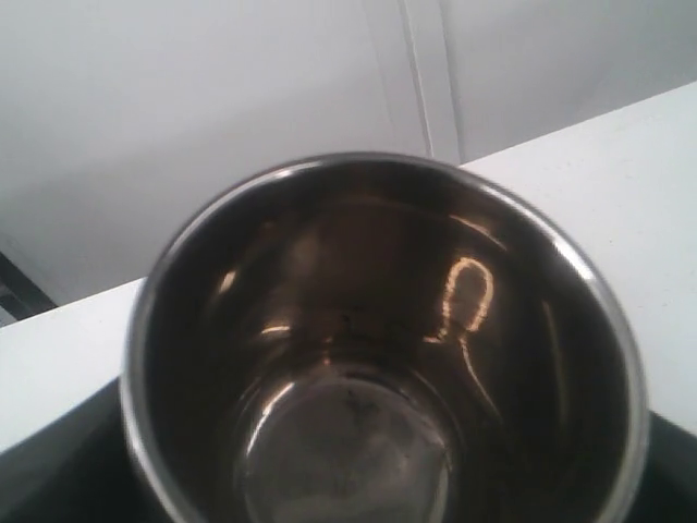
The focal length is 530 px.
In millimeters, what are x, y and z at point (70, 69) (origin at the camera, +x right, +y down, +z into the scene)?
(-363, -221, 712)

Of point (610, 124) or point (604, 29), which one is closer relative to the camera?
point (610, 124)

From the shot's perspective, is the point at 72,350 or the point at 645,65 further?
the point at 645,65

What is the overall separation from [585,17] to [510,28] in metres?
0.121

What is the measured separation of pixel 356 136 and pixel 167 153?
304 millimetres

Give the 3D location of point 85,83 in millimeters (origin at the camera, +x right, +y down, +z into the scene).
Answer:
(-350, -207, 726)

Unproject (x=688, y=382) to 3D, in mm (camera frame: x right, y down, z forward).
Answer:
(219, 93, 347)

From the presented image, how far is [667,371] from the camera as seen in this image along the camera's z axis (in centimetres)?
35.6

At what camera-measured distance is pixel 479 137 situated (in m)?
0.996

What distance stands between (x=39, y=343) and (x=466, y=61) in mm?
731

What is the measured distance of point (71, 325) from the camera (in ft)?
1.787

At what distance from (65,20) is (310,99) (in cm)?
33.4

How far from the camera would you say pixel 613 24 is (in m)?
0.874

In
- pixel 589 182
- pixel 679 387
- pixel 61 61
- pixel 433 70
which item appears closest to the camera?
pixel 679 387

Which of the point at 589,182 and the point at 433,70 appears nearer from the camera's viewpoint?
the point at 589,182

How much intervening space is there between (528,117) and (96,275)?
32.34 inches

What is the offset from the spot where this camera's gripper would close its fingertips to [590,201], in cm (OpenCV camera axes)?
(21.5, -6.4, 35.9)

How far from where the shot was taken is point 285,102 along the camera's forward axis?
80.7cm

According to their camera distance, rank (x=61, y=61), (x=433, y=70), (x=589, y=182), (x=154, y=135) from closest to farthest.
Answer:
1. (x=589, y=182)
2. (x=61, y=61)
3. (x=154, y=135)
4. (x=433, y=70)

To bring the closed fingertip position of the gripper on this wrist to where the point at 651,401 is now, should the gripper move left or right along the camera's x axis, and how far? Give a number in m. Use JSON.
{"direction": "right", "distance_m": 0.193}

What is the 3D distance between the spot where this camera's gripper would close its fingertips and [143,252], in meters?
0.889

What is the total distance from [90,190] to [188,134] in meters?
0.184

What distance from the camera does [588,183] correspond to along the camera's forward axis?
49.4 cm

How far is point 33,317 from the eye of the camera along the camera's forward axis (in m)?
0.568

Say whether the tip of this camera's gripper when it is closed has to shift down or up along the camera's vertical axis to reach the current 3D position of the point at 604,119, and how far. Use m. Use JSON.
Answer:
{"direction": "up", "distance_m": 0.153}

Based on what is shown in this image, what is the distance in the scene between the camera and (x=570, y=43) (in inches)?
34.91

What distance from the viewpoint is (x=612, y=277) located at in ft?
1.366
